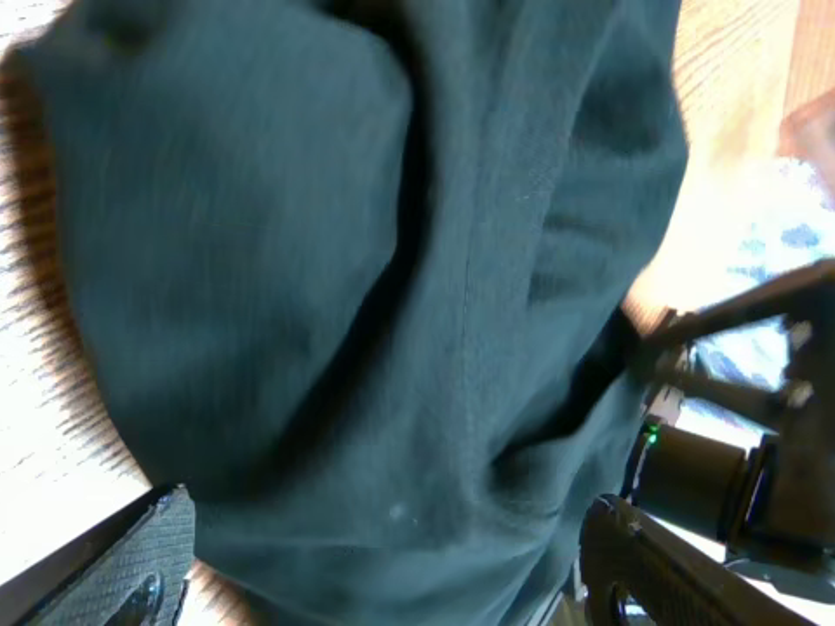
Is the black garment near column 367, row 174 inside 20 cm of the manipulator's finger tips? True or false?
True.

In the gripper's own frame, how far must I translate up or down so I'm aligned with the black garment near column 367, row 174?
Up by 4.4 cm.

